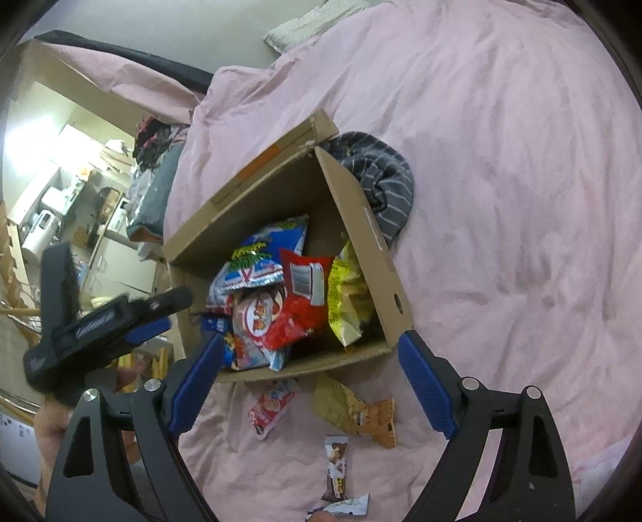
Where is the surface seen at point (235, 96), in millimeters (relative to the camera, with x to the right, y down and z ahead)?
(-299, -665, 763)

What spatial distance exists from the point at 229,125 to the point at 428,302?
33.14 inches

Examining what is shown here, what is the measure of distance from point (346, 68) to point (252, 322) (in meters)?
0.649

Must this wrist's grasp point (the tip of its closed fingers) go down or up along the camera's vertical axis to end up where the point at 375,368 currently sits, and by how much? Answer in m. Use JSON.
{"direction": "down", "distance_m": 0.070}

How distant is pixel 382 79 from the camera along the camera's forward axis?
1.283ft

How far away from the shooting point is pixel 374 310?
0.797 ft

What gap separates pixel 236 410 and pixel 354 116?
562 mm

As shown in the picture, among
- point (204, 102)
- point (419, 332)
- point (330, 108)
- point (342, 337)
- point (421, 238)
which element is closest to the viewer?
point (342, 337)

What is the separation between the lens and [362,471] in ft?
0.627

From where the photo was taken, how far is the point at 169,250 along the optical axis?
34.7cm

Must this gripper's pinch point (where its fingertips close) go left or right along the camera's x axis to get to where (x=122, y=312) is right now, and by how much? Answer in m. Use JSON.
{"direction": "left", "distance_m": 0.122}

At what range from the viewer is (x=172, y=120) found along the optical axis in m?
0.790

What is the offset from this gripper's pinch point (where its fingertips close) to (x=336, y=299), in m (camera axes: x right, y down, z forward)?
(0.020, -0.008, 0.080)

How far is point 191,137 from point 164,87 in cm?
46.8

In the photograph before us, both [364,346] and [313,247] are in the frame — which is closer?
[364,346]

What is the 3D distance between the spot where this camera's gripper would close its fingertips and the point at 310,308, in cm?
9.1

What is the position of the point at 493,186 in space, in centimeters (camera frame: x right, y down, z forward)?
(20.2, -8.9, 20.8)

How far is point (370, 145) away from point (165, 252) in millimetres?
347

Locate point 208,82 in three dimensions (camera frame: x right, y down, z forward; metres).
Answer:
(-0.517, -0.919, 0.895)

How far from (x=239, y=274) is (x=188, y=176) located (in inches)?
19.93

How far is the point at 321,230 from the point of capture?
30.8cm

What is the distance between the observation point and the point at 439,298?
221mm

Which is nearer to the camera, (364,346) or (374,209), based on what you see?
(364,346)

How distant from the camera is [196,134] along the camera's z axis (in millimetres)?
679

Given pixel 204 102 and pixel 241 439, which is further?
pixel 204 102

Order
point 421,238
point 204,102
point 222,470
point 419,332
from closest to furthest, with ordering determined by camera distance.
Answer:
point 419,332 < point 421,238 < point 222,470 < point 204,102

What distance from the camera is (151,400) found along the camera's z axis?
0.060 m
